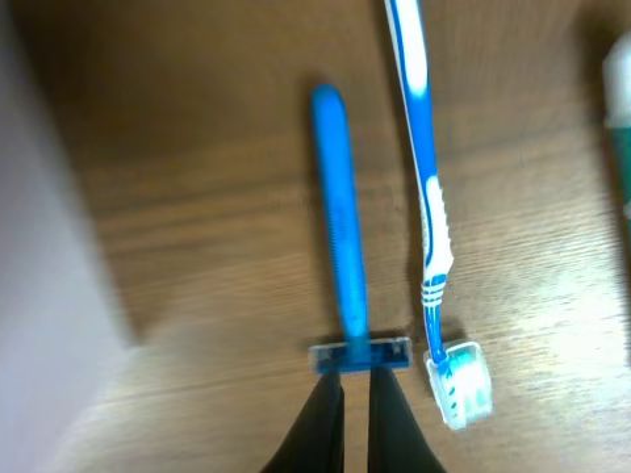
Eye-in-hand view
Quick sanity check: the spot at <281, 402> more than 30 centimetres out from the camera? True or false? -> False.
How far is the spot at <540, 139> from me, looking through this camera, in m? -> Depth: 0.153 metres.
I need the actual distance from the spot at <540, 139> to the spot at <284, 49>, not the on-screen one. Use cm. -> Estimated: 10.0 centimetres.
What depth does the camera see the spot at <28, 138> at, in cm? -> Roughly 15.8 centimetres.
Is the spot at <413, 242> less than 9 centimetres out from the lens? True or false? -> False.
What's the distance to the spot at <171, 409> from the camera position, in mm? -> About 210 millimetres from the camera.
